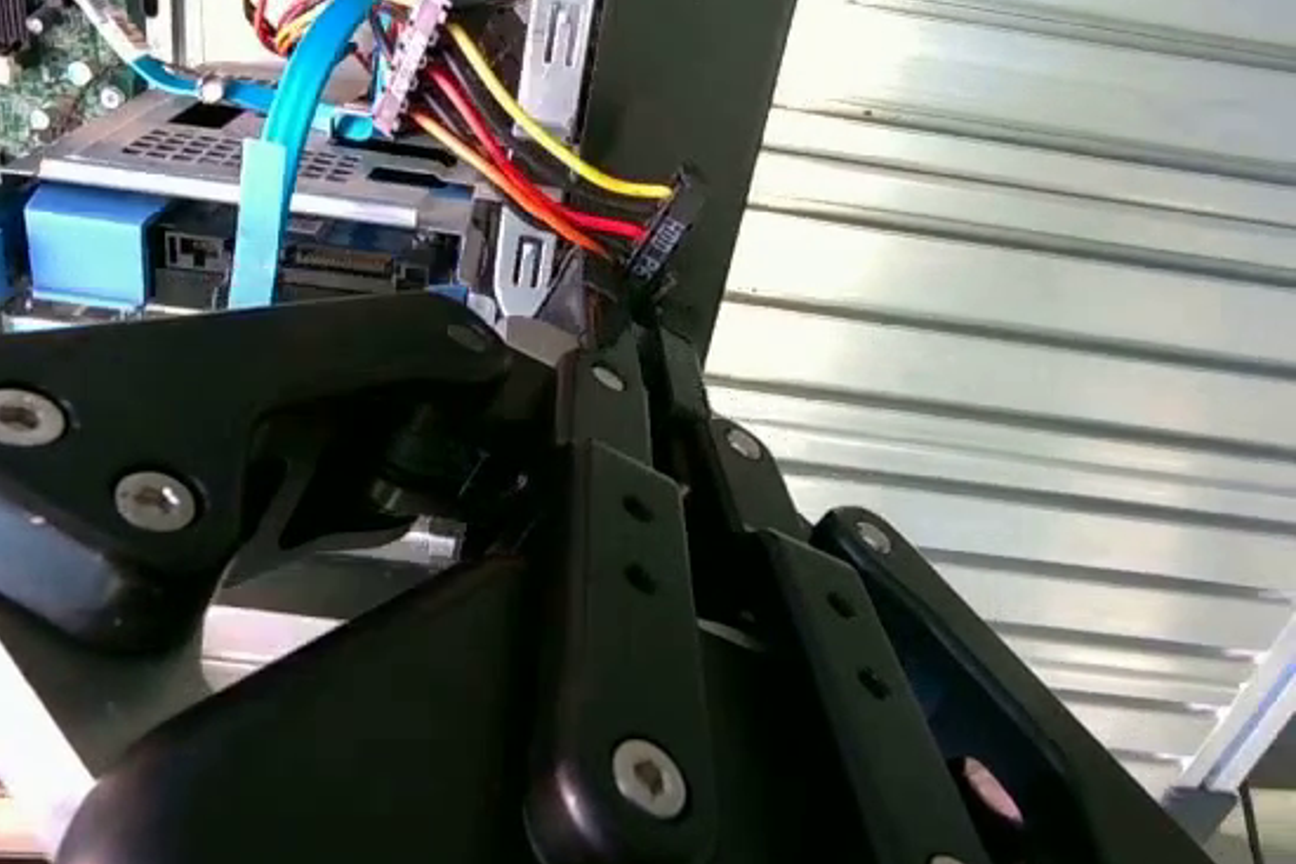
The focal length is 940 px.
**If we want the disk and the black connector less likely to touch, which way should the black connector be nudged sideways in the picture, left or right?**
Right

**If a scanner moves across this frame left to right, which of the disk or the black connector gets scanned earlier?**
The disk

